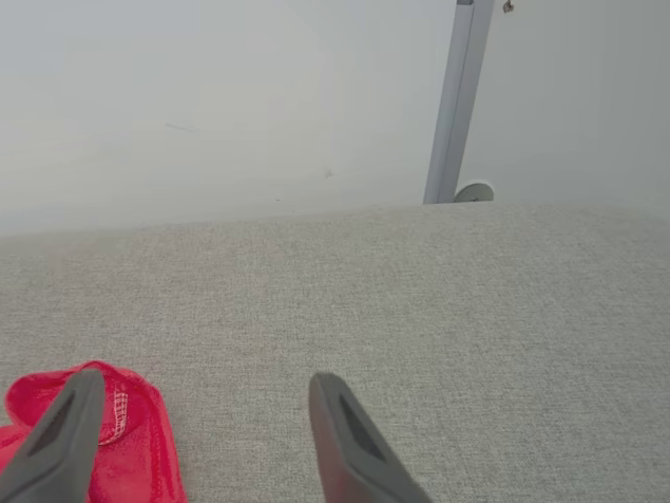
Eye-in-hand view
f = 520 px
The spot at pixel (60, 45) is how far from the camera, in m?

0.438 meters.

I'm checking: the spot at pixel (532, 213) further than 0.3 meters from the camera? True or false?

True.

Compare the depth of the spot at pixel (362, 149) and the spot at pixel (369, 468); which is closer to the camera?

The spot at pixel (369, 468).

